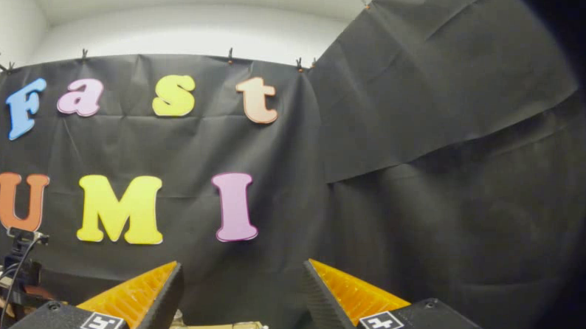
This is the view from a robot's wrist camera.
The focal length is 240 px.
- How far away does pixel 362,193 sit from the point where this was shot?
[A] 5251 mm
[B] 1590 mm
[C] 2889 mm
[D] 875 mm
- D
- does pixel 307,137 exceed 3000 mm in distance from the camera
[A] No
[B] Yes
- A
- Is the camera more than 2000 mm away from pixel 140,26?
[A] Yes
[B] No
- B
